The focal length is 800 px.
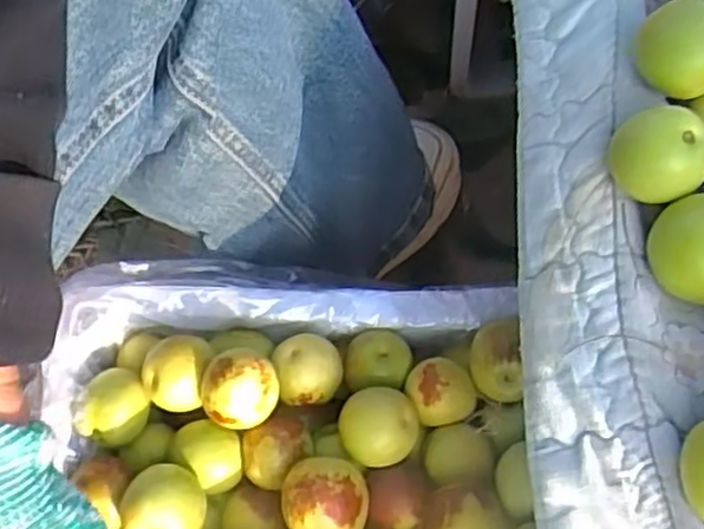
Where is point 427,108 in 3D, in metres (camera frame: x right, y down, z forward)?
(0.068, -0.143, 0.729)

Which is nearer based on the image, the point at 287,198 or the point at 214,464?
the point at 214,464

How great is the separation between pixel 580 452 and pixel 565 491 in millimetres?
15

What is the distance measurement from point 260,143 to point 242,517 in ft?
0.615

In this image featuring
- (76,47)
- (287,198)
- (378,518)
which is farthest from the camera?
(287,198)

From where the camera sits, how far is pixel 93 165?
303 millimetres

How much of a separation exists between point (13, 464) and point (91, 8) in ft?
0.501

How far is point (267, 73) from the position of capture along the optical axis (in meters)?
0.361

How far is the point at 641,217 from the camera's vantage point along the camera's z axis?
29.6 centimetres

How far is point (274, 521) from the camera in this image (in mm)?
401

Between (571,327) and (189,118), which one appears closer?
(571,327)

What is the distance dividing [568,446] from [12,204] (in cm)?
20.3

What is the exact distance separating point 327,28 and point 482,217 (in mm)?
353

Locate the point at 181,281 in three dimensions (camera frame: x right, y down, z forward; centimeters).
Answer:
(-9.4, 0.9, 43.8)

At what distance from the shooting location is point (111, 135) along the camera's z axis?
30.2 centimetres

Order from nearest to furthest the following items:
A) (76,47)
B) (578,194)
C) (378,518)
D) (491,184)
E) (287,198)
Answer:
1. (76,47)
2. (578,194)
3. (378,518)
4. (287,198)
5. (491,184)

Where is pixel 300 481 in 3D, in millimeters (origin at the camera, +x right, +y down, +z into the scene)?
(-24, 102, 372)

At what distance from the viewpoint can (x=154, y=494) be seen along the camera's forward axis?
1.206 feet

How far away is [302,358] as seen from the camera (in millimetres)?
413

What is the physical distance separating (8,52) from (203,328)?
0.832ft

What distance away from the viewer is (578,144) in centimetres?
31.2

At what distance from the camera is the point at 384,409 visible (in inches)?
15.32
